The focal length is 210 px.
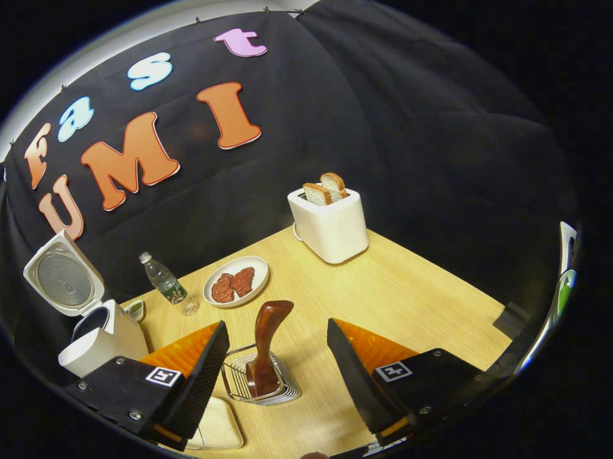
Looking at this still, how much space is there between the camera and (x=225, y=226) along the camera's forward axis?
2.414 ft

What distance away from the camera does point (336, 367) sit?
24.2 cm

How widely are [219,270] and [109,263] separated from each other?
0.569m

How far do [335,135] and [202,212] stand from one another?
0.642 metres

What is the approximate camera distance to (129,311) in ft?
1.621

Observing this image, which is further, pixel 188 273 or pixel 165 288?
pixel 188 273

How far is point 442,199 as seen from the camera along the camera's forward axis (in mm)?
649

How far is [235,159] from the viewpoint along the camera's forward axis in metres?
0.662

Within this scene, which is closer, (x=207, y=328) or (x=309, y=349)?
(x=207, y=328)

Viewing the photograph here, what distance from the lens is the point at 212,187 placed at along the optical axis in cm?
66.3

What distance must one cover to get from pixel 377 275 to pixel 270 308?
297mm

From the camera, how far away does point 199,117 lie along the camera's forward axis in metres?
0.546

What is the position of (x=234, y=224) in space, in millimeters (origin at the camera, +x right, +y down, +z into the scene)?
(-272, -21, 748)

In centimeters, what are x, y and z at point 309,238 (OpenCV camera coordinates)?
(0.8, 2.7, 52.7)

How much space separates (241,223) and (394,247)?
1.823 feet

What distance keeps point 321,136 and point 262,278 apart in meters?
0.653

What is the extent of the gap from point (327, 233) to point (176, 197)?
0.556 metres

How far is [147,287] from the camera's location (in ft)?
2.200

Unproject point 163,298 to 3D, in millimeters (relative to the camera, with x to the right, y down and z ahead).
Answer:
(-491, 280, 553)

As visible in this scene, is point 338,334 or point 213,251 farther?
point 213,251

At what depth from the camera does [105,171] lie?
1.452ft

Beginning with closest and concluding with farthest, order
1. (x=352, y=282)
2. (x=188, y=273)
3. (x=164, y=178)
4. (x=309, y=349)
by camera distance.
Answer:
(x=309, y=349), (x=352, y=282), (x=164, y=178), (x=188, y=273)

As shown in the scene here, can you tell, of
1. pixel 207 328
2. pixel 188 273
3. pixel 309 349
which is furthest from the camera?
pixel 188 273
